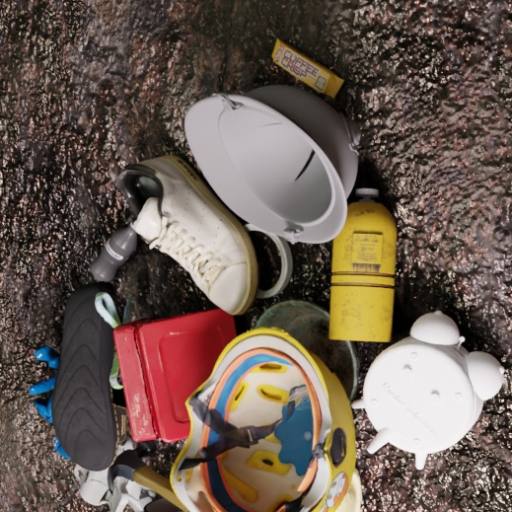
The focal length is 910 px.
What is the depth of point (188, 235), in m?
1.056
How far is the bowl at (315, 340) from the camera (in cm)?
108.8
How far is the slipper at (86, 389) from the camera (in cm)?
126.5
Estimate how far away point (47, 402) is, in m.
1.315
